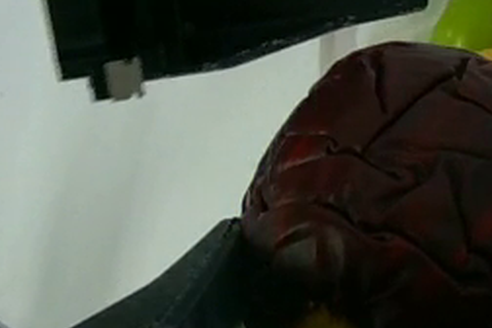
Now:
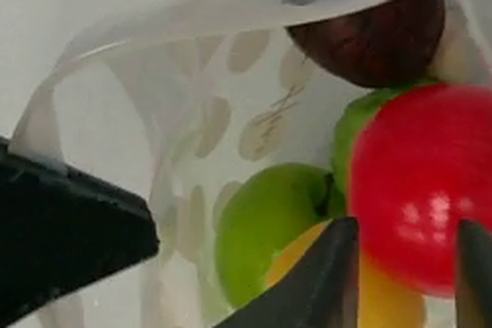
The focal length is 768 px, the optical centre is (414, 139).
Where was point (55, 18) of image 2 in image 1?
out of view
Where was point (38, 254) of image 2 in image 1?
moved
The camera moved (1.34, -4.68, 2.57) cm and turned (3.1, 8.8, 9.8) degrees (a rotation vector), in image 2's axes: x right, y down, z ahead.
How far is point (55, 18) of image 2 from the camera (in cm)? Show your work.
Match in image 1: out of view, so can't triangulate
Depth by eye ≈ 49.6 cm
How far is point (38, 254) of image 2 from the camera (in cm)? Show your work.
Match in image 1: it moved, so can't triangulate
Depth by eye ≈ 17.2 cm
